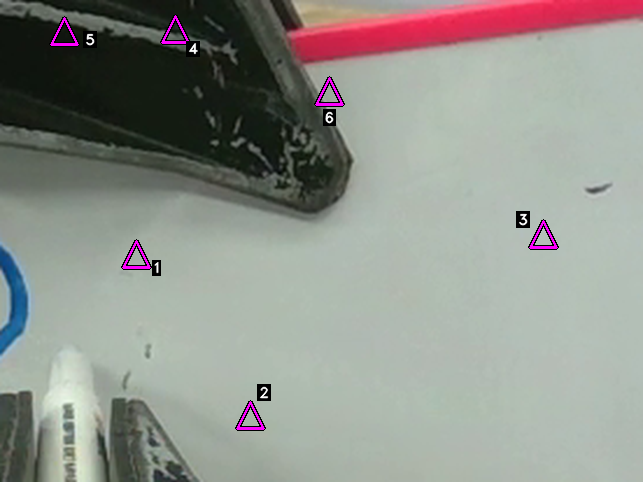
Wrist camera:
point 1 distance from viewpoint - 20 cm
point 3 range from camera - 20 cm
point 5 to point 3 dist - 9 cm
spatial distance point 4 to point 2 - 8 cm
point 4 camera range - 17 cm
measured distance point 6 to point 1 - 5 cm
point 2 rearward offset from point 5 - 4 cm
